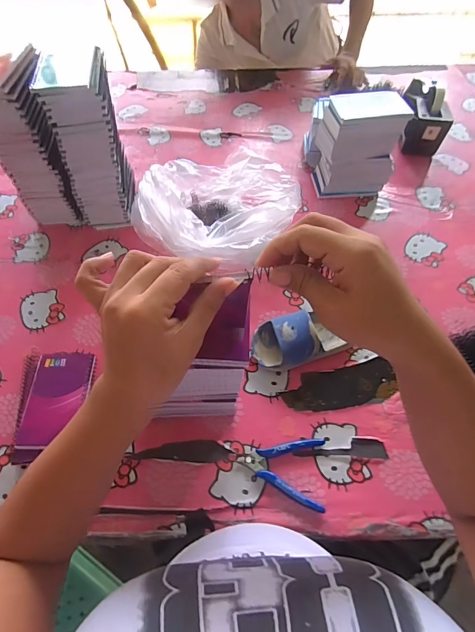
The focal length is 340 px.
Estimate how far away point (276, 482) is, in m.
0.46
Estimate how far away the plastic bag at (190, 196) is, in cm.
66.8
